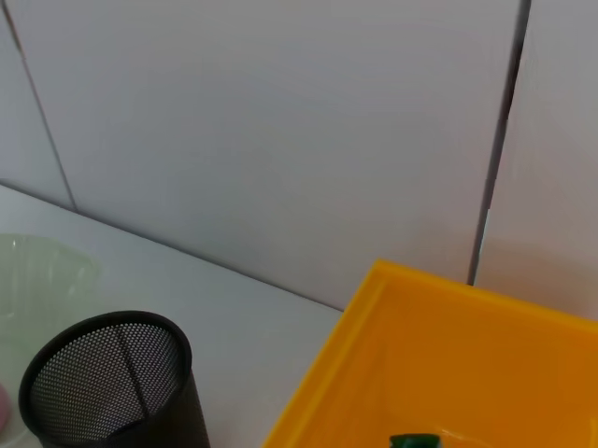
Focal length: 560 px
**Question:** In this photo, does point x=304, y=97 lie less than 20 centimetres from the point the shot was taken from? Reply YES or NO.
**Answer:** NO

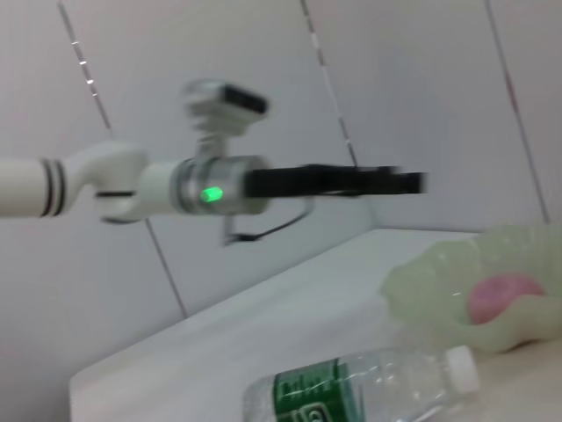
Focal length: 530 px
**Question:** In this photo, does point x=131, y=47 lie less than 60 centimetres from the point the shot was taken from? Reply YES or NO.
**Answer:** NO

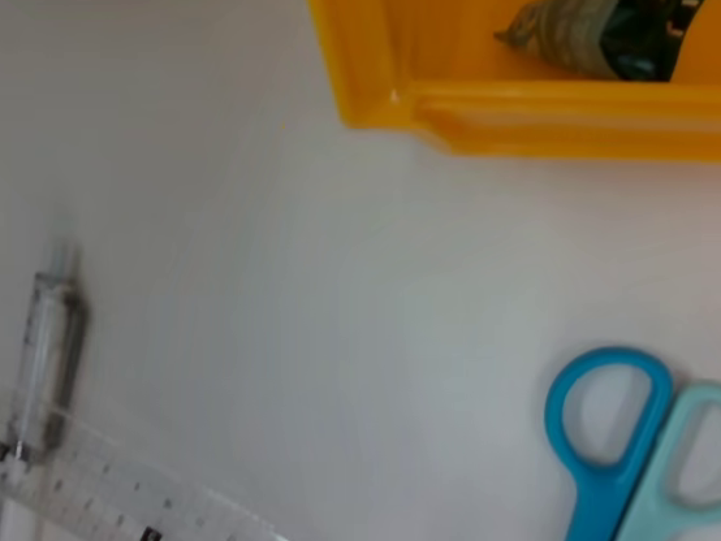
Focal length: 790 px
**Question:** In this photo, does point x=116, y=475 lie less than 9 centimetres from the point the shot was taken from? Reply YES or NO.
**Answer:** NO

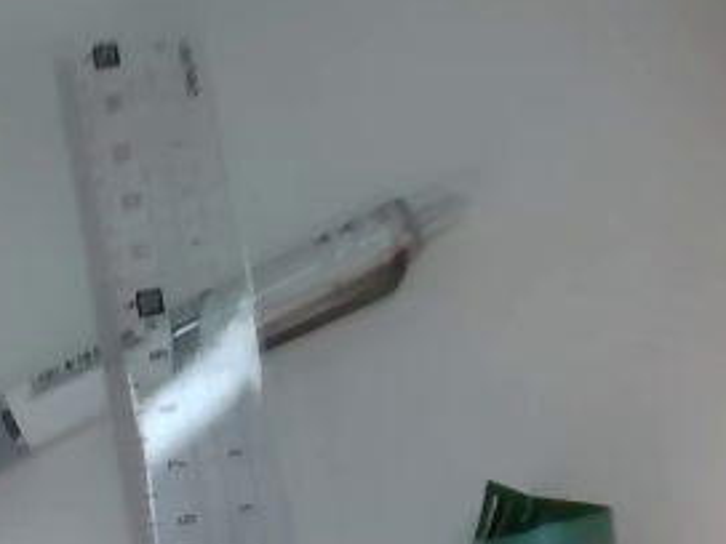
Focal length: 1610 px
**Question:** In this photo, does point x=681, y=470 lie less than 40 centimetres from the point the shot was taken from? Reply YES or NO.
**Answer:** YES

